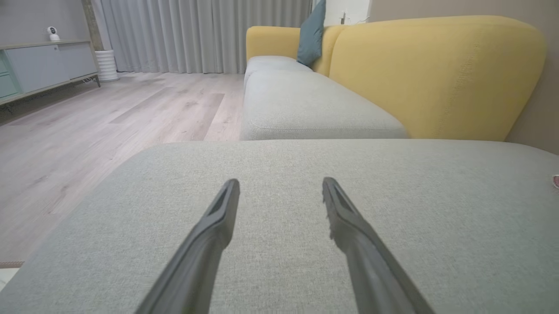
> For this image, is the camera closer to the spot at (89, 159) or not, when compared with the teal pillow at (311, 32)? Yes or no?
yes
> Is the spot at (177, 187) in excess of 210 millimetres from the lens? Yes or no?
yes
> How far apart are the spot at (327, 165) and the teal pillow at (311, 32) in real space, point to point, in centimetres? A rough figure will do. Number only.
177
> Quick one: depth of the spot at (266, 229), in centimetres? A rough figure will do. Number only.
25
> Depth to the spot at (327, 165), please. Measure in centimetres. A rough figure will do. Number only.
38
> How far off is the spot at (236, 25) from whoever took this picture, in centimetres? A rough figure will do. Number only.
320
